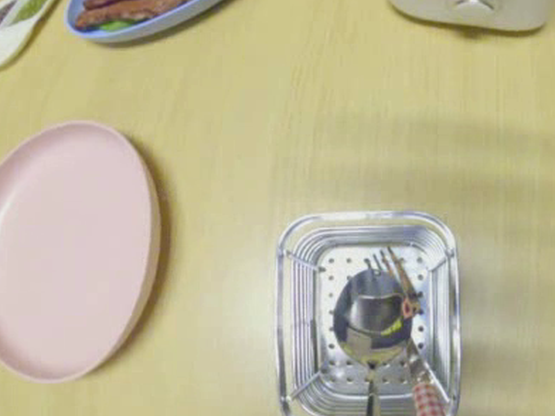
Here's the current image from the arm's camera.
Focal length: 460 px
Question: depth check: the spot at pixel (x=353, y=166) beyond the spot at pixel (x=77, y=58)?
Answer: No

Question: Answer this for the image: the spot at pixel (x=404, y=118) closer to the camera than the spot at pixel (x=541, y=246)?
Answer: No

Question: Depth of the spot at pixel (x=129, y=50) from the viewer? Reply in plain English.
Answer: It's about 0.388m away.

